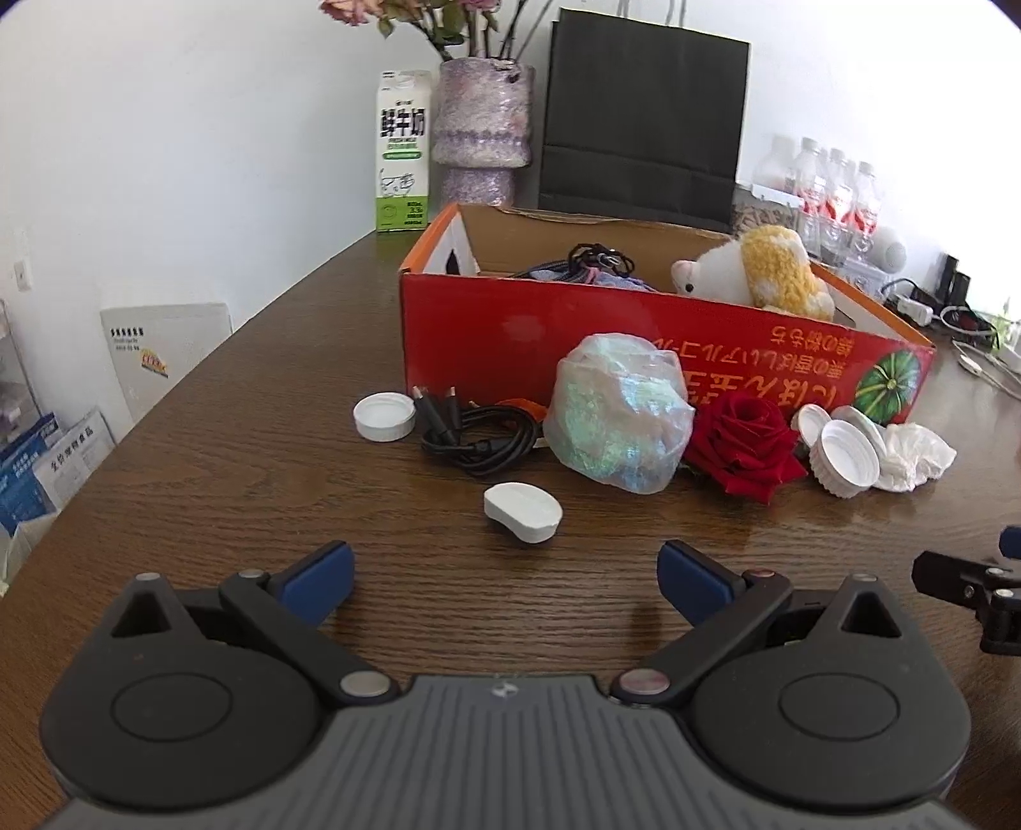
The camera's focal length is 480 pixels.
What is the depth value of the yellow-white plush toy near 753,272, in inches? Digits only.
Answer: 12.1
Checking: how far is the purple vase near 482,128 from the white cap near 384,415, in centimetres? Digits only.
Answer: 45.7
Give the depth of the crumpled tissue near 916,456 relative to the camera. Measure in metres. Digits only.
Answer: 0.201
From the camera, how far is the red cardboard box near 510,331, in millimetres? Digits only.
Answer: 213
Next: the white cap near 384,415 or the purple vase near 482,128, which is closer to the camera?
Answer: white cap
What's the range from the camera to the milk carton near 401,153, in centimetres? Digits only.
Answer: 54.7
